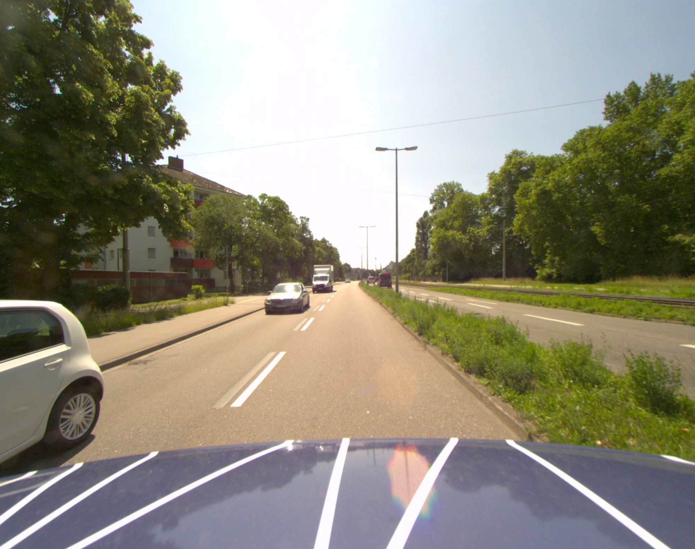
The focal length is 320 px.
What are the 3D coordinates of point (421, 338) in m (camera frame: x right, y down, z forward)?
(1.80, 1.57, 7.79)

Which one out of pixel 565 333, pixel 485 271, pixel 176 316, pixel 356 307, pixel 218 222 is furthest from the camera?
pixel 485 271

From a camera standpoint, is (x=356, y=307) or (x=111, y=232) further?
(x=111, y=232)

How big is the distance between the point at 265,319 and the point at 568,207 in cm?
4412

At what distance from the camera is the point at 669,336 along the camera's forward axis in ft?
28.5

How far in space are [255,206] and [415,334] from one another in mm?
34274

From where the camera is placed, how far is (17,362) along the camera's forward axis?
2.91 m

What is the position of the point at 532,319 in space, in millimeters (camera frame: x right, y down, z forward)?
(6820, 1691, 11791)

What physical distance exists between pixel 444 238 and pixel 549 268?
23110 millimetres

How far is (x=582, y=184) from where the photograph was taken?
43322 mm

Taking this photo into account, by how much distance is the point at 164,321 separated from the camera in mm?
12294

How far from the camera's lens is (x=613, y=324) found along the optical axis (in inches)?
439

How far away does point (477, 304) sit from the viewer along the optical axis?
19.4 meters

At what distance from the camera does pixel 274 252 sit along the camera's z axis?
1637 inches

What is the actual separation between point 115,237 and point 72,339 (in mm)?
19386

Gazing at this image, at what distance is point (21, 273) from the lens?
34.6 feet

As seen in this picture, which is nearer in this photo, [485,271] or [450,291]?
[450,291]

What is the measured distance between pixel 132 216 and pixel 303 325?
983 centimetres

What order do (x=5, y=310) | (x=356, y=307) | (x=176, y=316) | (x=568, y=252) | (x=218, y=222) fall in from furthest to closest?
(x=568, y=252)
(x=218, y=222)
(x=356, y=307)
(x=176, y=316)
(x=5, y=310)

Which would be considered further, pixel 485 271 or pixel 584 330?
pixel 485 271

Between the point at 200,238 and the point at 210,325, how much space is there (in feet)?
91.3

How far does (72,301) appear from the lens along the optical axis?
13368mm

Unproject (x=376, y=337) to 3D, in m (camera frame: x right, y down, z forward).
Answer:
(0.79, 1.77, 8.89)
